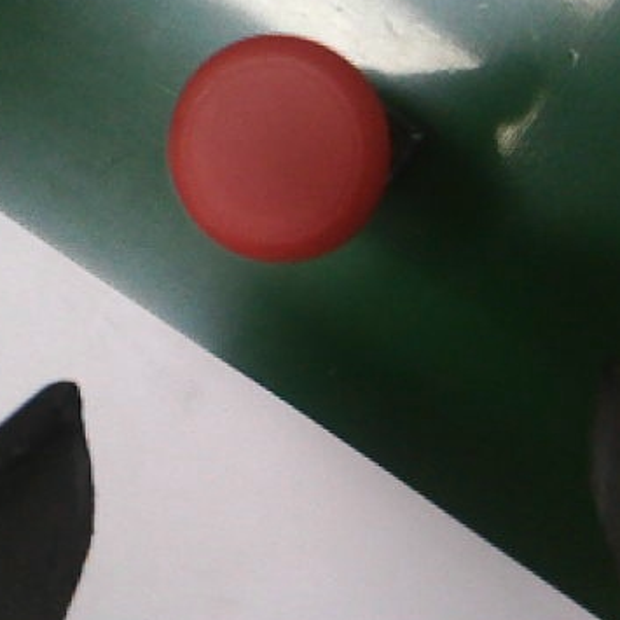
How wide should I open the fingers to get around the red cap?
A: 4.6 centimetres B: 2.1 centimetres C: 6.8 centimetres D: 3.2 centimetres
D
Depth estimate for the red cap, please.
A: 23.1 centimetres B: 11.9 centimetres
B
